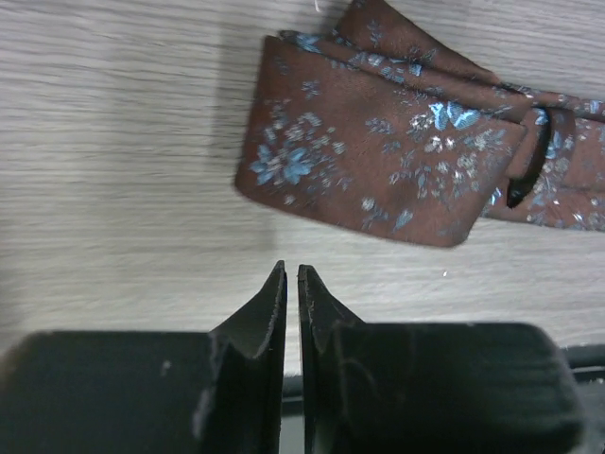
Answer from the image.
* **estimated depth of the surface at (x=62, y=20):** 12.4 centimetres
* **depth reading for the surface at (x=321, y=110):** 11.0 centimetres
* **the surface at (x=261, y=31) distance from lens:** 14.0 centimetres
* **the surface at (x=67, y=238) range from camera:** 14.8 centimetres
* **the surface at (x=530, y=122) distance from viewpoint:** 16.5 centimetres
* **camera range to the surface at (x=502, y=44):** 16.5 centimetres
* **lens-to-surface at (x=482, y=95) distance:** 11.0 centimetres
